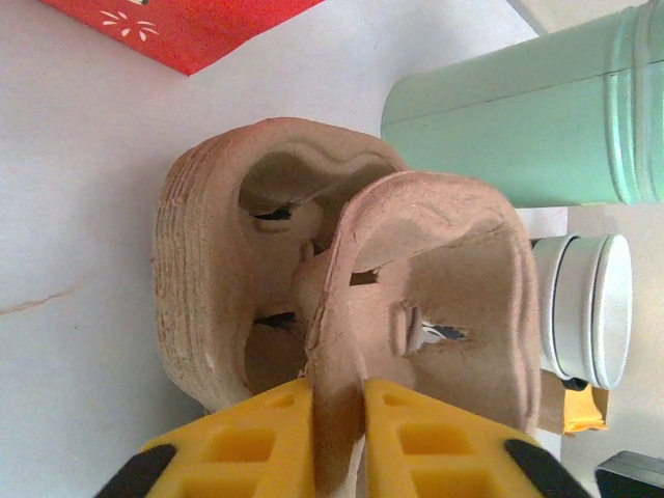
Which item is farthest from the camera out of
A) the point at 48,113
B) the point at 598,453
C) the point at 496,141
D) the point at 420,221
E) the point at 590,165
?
the point at 598,453

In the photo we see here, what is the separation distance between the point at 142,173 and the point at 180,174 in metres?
0.064

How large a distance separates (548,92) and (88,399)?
0.841 ft

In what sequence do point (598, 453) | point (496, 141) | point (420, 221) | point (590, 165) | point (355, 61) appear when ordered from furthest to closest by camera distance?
1. point (598, 453)
2. point (355, 61)
3. point (496, 141)
4. point (590, 165)
5. point (420, 221)

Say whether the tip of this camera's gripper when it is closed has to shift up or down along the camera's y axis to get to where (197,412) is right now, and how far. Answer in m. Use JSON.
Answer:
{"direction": "down", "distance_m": 0.042}

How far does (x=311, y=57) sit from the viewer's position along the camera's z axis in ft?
0.773

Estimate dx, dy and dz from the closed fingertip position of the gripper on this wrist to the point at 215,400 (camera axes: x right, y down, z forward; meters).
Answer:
(-0.035, 0.009, 0.023)

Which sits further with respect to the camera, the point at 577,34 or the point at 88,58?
the point at 577,34

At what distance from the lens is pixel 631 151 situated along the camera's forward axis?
7.63 inches

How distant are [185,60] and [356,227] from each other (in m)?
0.128

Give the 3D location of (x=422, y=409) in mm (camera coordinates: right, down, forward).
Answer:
(17, 30, 76)

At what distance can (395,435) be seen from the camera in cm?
6.7

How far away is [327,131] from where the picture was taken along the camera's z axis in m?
0.137

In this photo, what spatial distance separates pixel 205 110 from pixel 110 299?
94 millimetres

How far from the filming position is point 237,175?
0.114m

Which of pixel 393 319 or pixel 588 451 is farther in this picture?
pixel 588 451

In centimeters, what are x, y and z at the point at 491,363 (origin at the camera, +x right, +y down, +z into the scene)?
(5.6, 4.1, 14.4)

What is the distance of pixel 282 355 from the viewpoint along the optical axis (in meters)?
0.156

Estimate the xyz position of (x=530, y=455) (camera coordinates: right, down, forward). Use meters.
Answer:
(0.030, 0.031, 0.060)

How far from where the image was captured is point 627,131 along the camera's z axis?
0.625ft

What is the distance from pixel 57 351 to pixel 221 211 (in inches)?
3.75

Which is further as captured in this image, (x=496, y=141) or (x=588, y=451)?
(x=588, y=451)

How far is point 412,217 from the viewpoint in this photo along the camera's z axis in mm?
109

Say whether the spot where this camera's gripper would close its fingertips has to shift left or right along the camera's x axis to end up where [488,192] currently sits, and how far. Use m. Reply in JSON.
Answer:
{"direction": "right", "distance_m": 0.045}

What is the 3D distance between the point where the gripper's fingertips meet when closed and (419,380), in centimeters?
7.9

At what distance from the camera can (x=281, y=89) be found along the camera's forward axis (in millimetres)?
221

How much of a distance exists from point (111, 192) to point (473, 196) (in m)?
0.137
